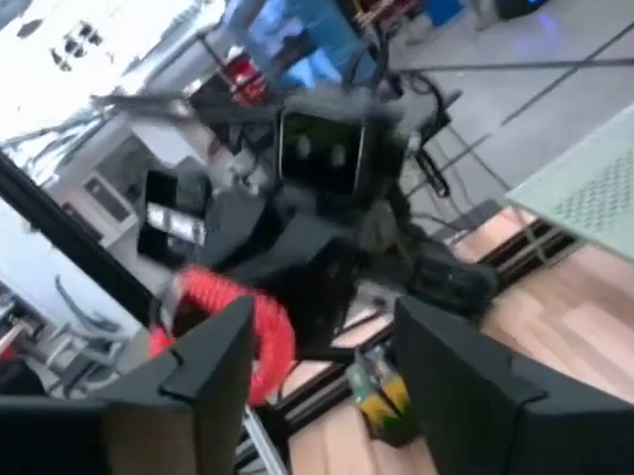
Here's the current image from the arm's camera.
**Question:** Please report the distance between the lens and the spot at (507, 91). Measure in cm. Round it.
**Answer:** 340 centimetres.

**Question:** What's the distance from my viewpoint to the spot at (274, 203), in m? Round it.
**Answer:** 0.21 metres.

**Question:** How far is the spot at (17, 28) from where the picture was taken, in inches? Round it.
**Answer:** 111 inches.

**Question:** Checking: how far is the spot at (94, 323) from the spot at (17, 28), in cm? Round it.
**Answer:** 220 centimetres.

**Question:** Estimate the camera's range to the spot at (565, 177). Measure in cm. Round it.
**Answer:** 59 centimetres.

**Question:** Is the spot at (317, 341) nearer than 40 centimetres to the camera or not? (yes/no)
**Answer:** Yes.

